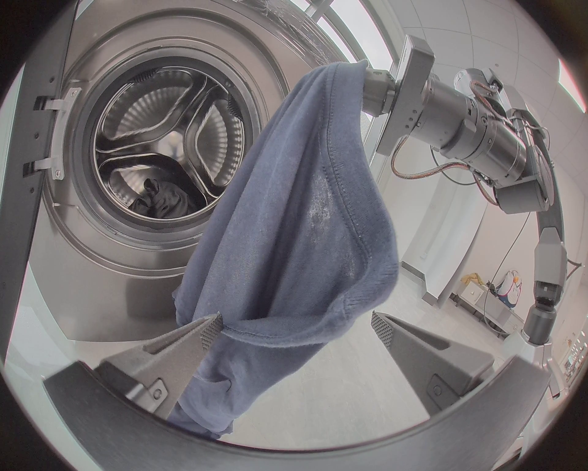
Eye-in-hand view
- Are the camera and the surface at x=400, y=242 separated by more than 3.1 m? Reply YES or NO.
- NO.
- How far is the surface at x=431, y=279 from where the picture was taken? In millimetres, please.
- It's roughly 1497 mm from the lens.
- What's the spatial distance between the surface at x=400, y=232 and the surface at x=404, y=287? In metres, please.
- My estimate is 0.945 m.
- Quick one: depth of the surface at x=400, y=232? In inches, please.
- Looks like 79.3 in.
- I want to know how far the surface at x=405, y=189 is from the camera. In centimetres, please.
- I'd estimate 192.5 cm.
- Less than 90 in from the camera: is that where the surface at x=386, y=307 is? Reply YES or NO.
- YES.
